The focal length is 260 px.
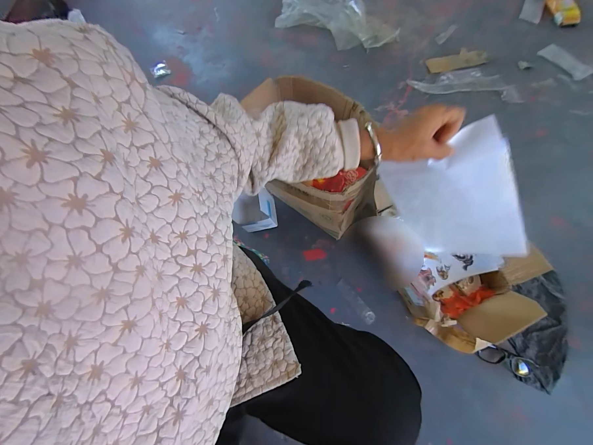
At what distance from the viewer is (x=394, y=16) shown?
116.3 centimetres

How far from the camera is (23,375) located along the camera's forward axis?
0.378 ft

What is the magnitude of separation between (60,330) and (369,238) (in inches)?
20.62

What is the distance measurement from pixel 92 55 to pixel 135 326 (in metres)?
0.163

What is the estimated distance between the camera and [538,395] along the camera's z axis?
0.625 metres

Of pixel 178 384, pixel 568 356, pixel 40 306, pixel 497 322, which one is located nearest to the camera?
pixel 40 306

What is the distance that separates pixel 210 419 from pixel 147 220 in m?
0.202

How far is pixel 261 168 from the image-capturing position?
0.329 meters

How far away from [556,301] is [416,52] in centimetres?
103.8

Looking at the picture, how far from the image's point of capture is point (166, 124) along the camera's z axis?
0.591ft

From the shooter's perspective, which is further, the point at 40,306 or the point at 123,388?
the point at 123,388

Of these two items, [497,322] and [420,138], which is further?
[497,322]

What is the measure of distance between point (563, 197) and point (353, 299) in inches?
29.64

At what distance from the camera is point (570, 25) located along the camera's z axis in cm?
114.9

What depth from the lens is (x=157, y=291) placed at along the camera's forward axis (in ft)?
0.585

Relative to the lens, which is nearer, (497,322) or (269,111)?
(269,111)

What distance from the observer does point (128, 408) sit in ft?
0.573

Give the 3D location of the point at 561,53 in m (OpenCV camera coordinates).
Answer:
(1.103, -0.705, 1.077)

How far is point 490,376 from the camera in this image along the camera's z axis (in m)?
0.648

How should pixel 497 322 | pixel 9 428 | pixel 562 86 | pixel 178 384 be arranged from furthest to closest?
1. pixel 562 86
2. pixel 497 322
3. pixel 178 384
4. pixel 9 428

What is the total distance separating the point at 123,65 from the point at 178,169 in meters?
0.069

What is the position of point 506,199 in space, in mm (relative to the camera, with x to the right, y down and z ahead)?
(293, -33, 361)

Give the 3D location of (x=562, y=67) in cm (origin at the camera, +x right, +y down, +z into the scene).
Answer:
(107.4, -62.7, 104.5)
